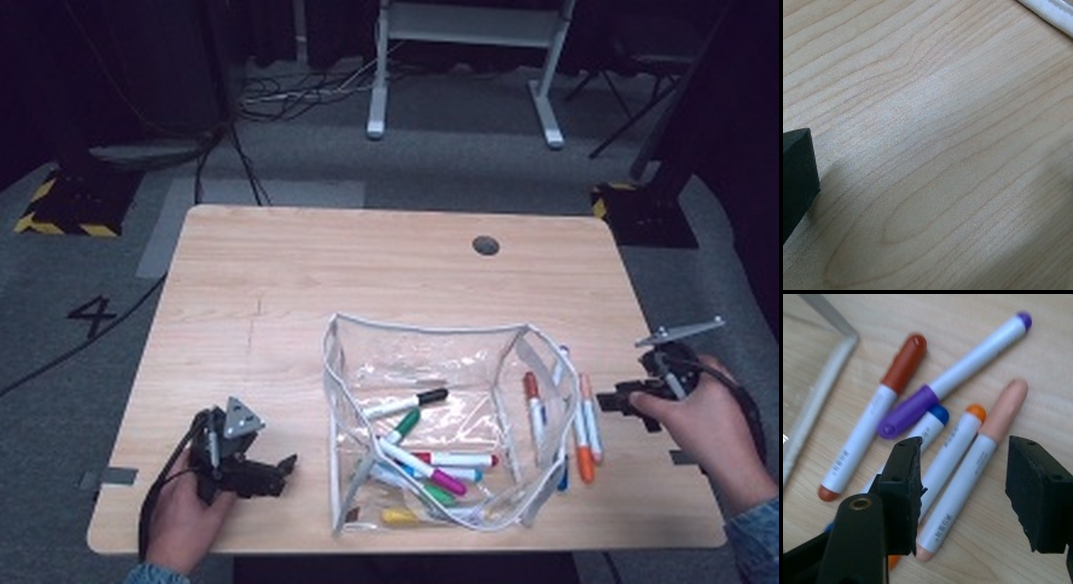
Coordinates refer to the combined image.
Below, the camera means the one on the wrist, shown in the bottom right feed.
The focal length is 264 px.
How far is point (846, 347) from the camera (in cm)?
20.6
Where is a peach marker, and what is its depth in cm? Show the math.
Position in the image: (975, 460)
Edges: (919, 559), (1023, 379)
Apparent span = sqrt((1023 - 919)**2 + (559 - 379)**2) = 208 px
Real span ~ 13.8 cm
Distance from the camera = focal length * real span / apparent span = 264 * 13.8 / 208 = 17.5 cm
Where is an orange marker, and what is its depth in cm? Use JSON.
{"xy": [952, 452], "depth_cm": 17.2}
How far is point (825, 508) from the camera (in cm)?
18.8
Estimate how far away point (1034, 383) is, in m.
0.190
